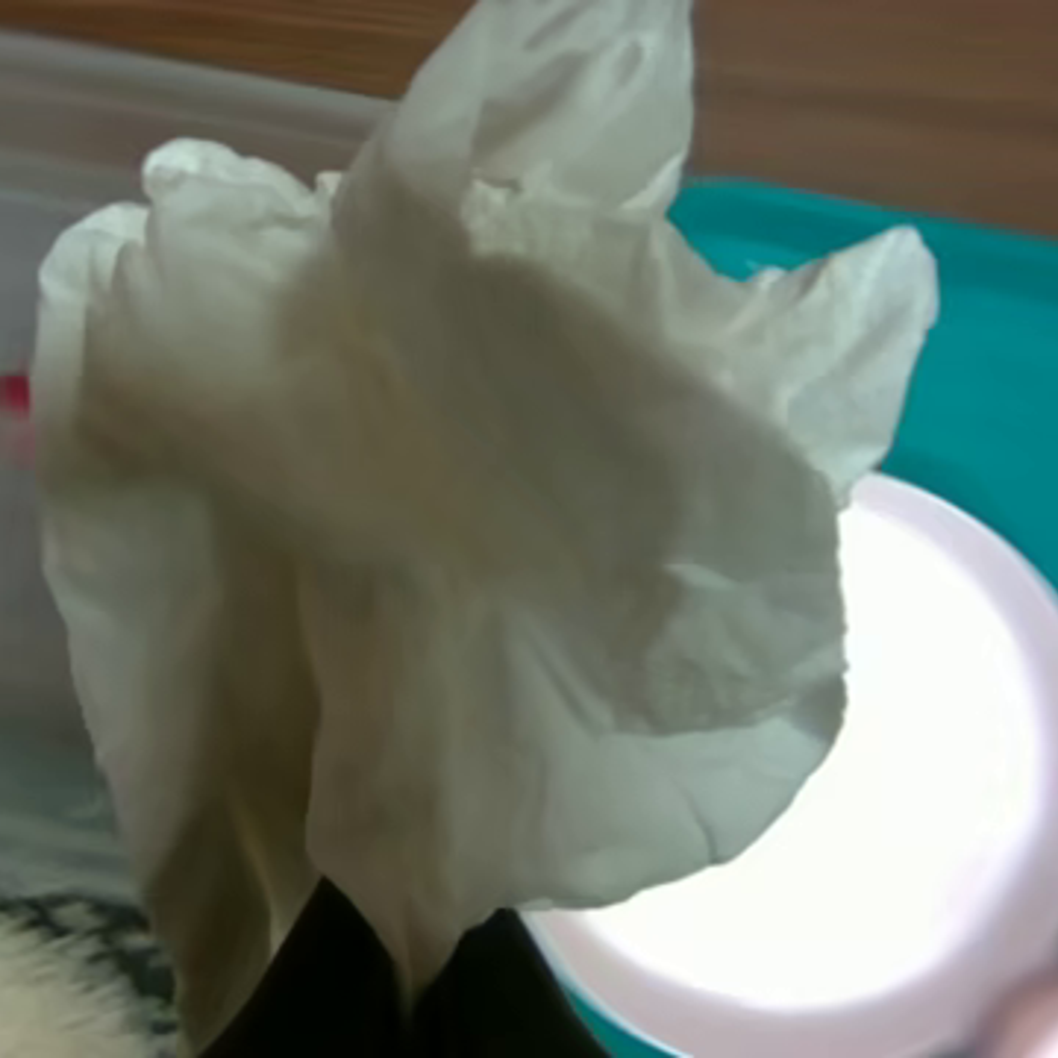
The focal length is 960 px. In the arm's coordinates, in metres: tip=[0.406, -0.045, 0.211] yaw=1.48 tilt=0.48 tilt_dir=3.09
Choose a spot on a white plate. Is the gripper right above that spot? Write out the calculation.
White plate: pixel (833, 950)
Spot straight below the gripper: (424, 653)
Offset right in the picture: about 0.131 m
Offset up in the picture: about -0.095 m
Picture right, in the arm's axes = (cos(yaw), sin(yaw)) = (cos(1.48), sin(1.48)) = (0.091, 0.996)
Picture up, in the arm's axes = (-sin(yaw), cos(yaw)) = (-0.996, 0.091)
Move = offset right * picture right + offset up * picture up = 0.131 * (0.091, 0.996) + (-0.095) * (-0.996, 0.091) = (0.107, 0.122) m
Goal = tip + move = (0.406, -0.045) + (0.107, 0.122) = (0.513, 0.077) m
Length of the move = sqrt(0.107^2 + 0.122^2) = 0.162 m
Lined up (within 0.02 m)? 0.162 >= 0.02, so no
